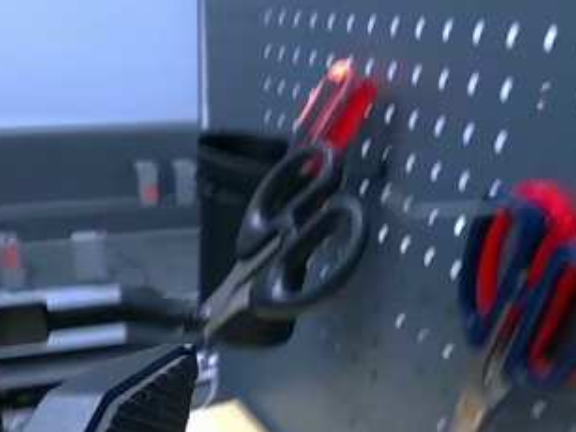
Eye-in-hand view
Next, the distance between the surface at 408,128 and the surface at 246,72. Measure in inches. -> 9.1in
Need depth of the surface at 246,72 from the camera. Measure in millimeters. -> 598mm
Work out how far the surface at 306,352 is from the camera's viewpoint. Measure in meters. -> 0.569m
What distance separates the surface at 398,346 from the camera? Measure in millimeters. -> 433mm
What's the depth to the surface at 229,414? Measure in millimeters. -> 704mm
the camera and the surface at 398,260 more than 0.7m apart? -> no
